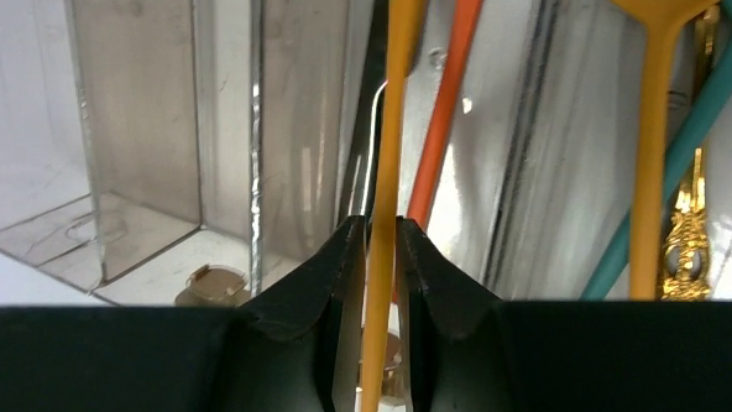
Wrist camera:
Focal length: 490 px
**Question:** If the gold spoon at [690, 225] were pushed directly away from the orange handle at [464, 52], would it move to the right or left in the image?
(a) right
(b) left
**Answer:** a

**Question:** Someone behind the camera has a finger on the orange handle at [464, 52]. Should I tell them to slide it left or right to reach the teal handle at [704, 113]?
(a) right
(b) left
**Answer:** a

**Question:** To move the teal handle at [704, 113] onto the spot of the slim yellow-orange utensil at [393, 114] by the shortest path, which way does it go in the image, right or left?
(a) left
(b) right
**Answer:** a

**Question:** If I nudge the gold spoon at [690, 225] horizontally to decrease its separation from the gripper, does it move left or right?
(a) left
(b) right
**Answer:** a

